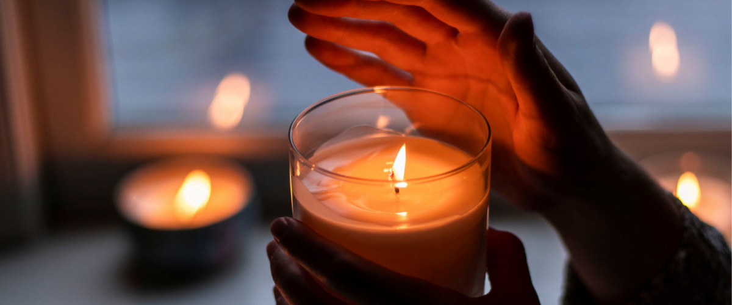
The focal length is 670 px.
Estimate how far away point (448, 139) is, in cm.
32.5
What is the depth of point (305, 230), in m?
0.270
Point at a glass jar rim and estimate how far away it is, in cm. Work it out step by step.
Pixel: (383, 181)
Opposite edges: (289, 133), (490, 140)
Size in the image = sqrt((490 - 289)^2 + (140 - 133)^2) = 201 px
True size: about 8.0 cm
Distance from the camera = focal length * true size / size in the image = 670 * 8.0 / 201 = 26.7 cm
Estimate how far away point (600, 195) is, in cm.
34.5
